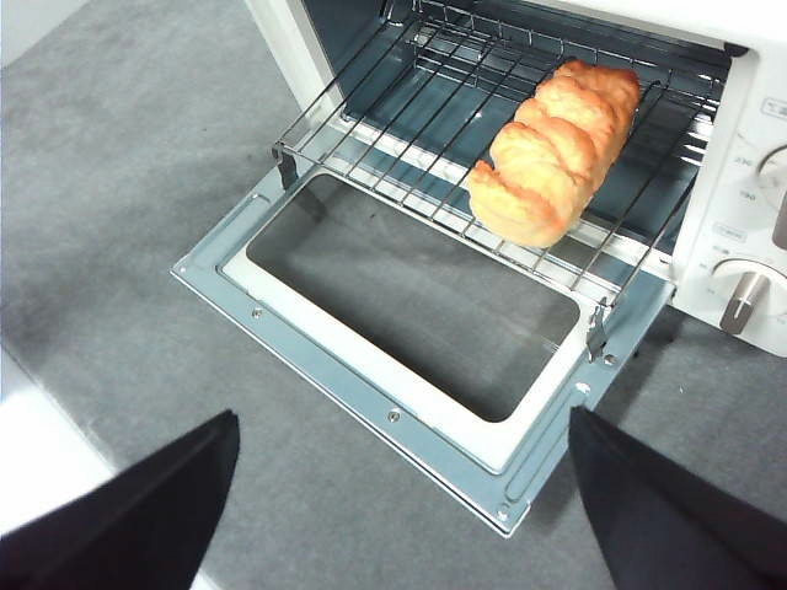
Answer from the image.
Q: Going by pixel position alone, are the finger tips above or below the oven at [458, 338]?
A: below
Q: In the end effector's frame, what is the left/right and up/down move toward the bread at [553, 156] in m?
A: right: 0.073 and up: 0.036
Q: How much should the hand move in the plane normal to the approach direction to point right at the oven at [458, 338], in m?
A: right: 0.037 and down: 0.093
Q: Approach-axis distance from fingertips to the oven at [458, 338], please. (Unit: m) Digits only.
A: 0.236
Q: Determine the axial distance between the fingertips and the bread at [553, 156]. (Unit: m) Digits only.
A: 0.175
